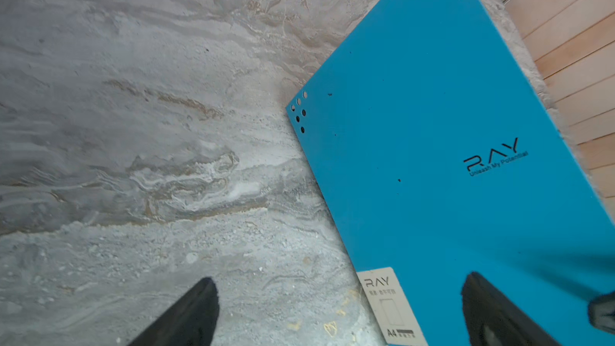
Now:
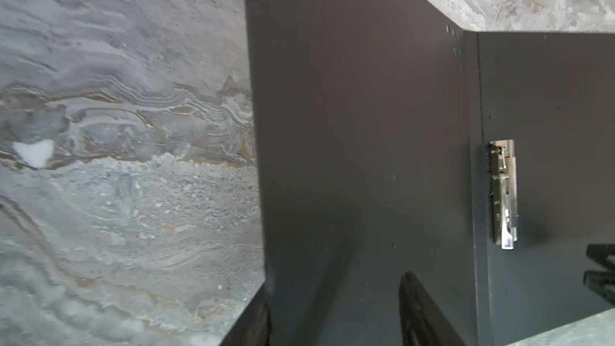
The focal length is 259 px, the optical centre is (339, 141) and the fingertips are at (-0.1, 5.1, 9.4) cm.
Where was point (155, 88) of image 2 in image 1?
[71, 171]
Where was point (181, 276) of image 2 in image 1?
[77, 336]
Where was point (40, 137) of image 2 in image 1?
out of view
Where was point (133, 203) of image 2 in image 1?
[36, 270]
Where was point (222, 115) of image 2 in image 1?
[130, 185]
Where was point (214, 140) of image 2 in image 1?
[121, 206]
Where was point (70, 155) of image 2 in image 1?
out of view
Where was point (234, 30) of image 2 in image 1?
[144, 124]
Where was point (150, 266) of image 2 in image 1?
[45, 330]
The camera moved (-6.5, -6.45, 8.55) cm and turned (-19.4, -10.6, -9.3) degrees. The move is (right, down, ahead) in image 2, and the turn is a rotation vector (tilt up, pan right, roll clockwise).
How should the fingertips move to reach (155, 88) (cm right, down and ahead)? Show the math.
Same point in image 1: (71, 171)
Lens distortion: small, but non-square pixels can throw off triangulation
Estimated depth ~ 19.1 cm
Right of the camera ~ -13.5 cm
Down from the camera ~ -3.7 cm
Offset = (right, down, depth) - fingertips = (-13.5, -3.7, 19.1) - (-0.1, 5.1, 9.4) = (-13.4, -8.8, 9.7) cm
Between the fingers? no
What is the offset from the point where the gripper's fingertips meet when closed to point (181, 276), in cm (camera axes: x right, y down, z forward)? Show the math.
Same point in image 1: (77, 336)
Lens distortion: small
Corrected for the turn = (77, 336) rotated by (19.4, 10.6, 9.3) degrees = (171, 179)
Disparity in y = 179 - 276 = -97 px
Pixels from centre = 179 - 141 = 38 px
Depth = (focal length * move down - pixels from centre * move ahead) / disparity = (259 * (-6.45) - 38 * 8.55) / (-97) = (-1670.55 - 324.9) / (-97) = -1995.45 / (-97) = 20.6 cm
Right of the camera ~ -12.6 cm
Down from the camera ~ 10.1 cm
Offset = (right, down, depth) - fingertips = (-12.6, 10.1, 20.6) - (-0.1, 5.1, 9.4) = (-12.5, 5.0, 11.2) cm
Between the fingers? no
